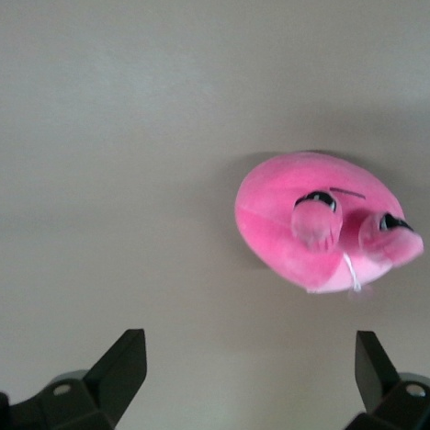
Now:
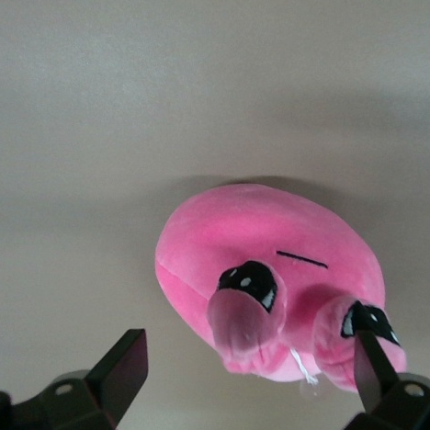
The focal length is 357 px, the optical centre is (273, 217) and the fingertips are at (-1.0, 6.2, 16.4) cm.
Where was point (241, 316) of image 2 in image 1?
[318, 213]
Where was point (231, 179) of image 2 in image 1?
[286, 152]
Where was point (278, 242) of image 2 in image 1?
[331, 182]
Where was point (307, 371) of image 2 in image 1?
[355, 275]
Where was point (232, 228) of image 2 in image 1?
[298, 175]
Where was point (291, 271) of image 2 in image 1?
[342, 200]
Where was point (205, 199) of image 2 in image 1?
[272, 162]
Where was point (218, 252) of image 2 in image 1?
[289, 192]
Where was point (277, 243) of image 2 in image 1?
[330, 183]
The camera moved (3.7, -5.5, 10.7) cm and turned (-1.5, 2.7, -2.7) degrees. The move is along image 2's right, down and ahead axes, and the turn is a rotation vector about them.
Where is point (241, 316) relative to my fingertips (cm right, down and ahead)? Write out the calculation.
Match in image 1: (318, 213)
Lens distortion: small
With the camera's turn undone = (318, 213) rotated by (1.5, -2.7, 2.7) degrees = (301, 205)
Disparity in y = 205 − 316 = -111 px
Pixels from centre = 205 − 217 = -12 px
Depth = (focal length × move down − pixels from centre × move ahead) ÷ disparity = (357 × (-5.5) − (-12) × 10.7) ÷ (-111) = (-1963.5 − (-128.4)) ÷ (-111) = -1835.1 ÷ (-111) = 16.5 cm
Right of the camera = (x − centre x) × depth ÷ focal length = (241 − 273) × 16.5 ÷ 357 = -1.5 cm
Down from the camera = (y − centre y) × depth ÷ focal length = (316 − 217) × 16.5 ÷ 357 = 4.6 cm
Offset = (right, down, depth) − fingertips = (-1.5, 4.6, 16.5) − (-1.0, 6.2, 16.4) = (-0.5, -1.6, 0.1) cm
Between the fingers? maybe
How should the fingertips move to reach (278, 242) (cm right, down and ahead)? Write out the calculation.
Match in image 1: (331, 182)
Lens distortion: small
With the camera's turn undone = (331, 182) rotated by (1.5, -2.7, 2.7) degrees = (316, 175)
Disparity in y = 175 − 242 = -67 px
Pixels from centre = 175 − 217 = -42 px
Depth = (focal length × move down − pixels from centre × move ahead) ÷ disparity = (357 × (-5.5) − (-42) × 10.7) ÷ (-67) = (-1963.5 − (-449.4)) ÷ (-67) = -1514.1 ÷ (-67) = 22.6 cm
Right of the camera = (x − centre x) × depth ÷ focal length = (278 − 273) × 22.6 ÷ 357 = 0.3 cm
Down from the camera = (y − centre y) × depth ÷ focal length = (242 − 217) × 22.6 ÷ 357 = 1.6 cm
Offset = (right, down, depth) − fingertips = (0.3, 1.6, 22.6) − (-1.0, 6.2, 16.4) = (1.3, -4.6, 6.2) cm
Between the fingers? no
